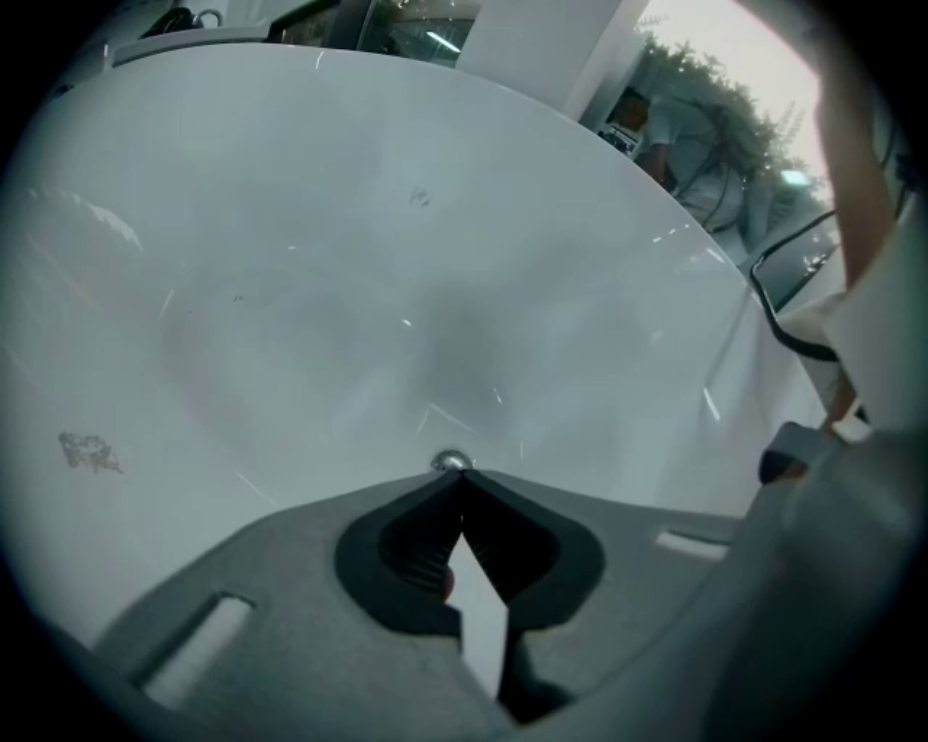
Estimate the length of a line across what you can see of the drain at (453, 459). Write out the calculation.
Physical size ≈ 5.8 cm
Endpoints: (432, 459), (469, 459)
Size in pixels = 469 - 432 = 37 px
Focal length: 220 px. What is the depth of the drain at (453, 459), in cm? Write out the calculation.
Distance = focal length * physical size / size in pixels = 220 * 5.8 / 37 = 34.5 cm
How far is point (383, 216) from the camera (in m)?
0.34
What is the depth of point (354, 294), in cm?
36.1
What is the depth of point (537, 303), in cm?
33.4
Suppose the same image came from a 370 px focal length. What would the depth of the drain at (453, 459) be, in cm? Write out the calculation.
Distance = focal length * physical size / size in pixels = 370 * 5.8 / 37 = 58.0 cm
